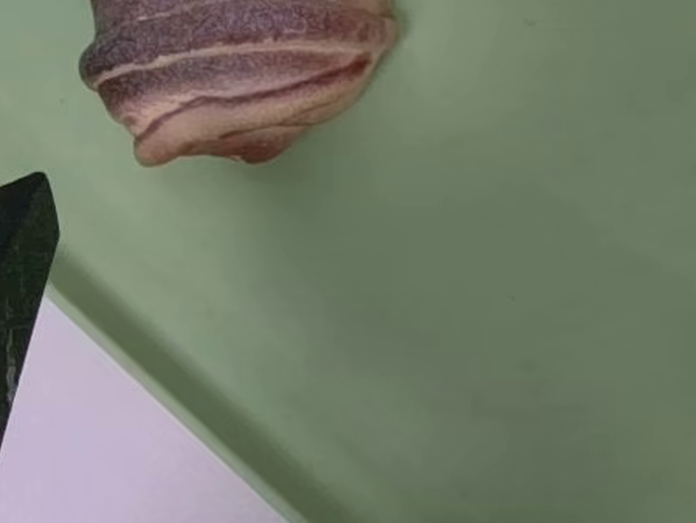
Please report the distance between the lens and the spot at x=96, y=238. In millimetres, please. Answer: It's about 235 millimetres away.
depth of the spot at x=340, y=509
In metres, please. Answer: Depth: 0.214 metres.
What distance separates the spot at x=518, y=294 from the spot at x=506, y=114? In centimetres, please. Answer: Around 3.9 centimetres.
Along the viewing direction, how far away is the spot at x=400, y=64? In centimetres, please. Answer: Depth: 22.4 centimetres.
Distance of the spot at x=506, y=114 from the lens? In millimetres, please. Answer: The camera is 217 millimetres from the spot at x=506, y=114.
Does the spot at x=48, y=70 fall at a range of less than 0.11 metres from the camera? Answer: No
